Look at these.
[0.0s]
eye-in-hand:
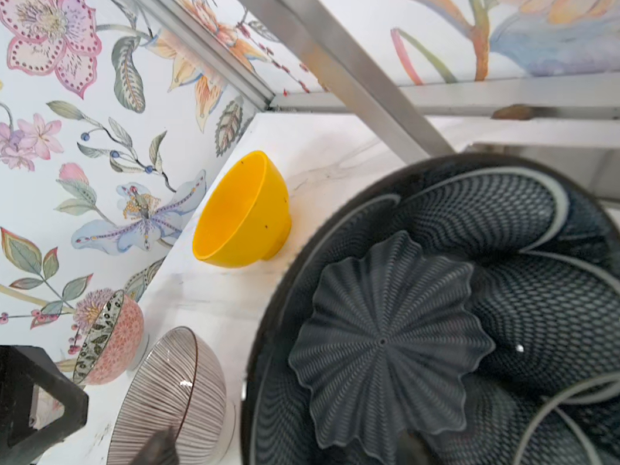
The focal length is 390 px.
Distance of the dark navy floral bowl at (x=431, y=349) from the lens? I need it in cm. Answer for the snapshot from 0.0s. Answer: It's roughly 14 cm from the lens.
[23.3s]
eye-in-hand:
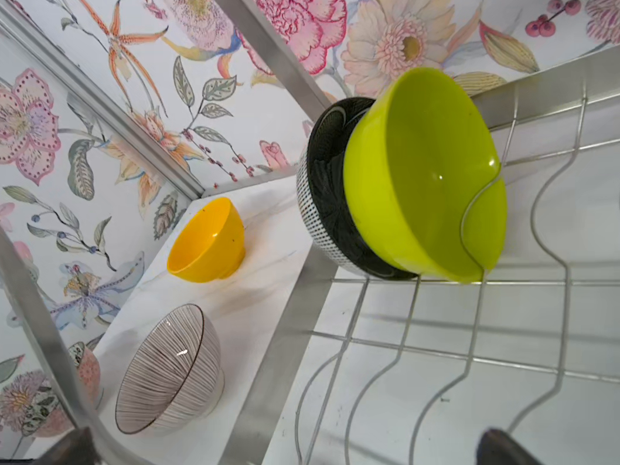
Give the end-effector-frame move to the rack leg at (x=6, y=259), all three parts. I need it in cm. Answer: Shift 11 cm left, 0 cm up and 8 cm forward.
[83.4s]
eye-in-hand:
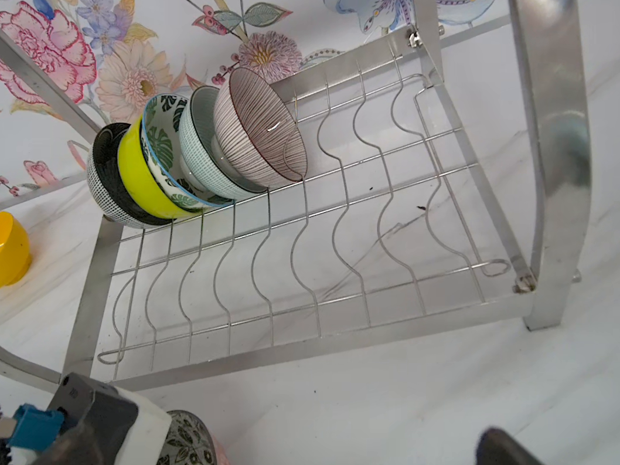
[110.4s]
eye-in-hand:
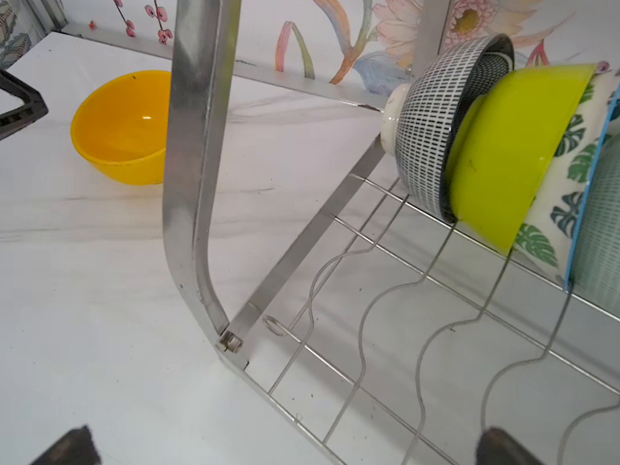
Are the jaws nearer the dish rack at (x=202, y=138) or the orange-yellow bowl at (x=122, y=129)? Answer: It's the dish rack.
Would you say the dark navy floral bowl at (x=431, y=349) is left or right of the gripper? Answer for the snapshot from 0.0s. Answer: Looks like right.
